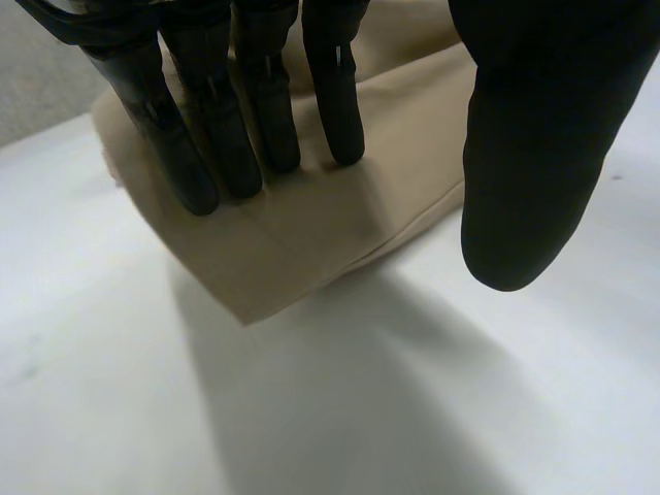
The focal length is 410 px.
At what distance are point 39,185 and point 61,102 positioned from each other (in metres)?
0.304

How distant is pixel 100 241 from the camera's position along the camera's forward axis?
0.287 m

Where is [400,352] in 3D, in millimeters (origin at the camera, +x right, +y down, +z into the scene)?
(32, 47, 189)

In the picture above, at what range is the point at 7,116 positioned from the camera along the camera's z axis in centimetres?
60.4

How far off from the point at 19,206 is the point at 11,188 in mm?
70

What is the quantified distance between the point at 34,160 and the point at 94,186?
185 mm

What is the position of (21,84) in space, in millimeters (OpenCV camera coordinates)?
(-458, -247, 593)

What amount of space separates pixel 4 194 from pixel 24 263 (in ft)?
0.603

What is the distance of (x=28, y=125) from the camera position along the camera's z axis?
0.620 metres

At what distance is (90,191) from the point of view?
361 millimetres

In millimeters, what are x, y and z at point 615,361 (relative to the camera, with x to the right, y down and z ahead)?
(119, 47, 169)

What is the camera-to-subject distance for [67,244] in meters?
0.291

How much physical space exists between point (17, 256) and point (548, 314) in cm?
34.6

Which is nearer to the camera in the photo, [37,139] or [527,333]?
[527,333]

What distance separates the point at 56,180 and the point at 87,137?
133mm

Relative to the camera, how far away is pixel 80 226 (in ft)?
1.013

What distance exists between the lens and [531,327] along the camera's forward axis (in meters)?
0.187

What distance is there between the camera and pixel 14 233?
32.4 cm

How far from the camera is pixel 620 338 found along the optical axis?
0.577 feet
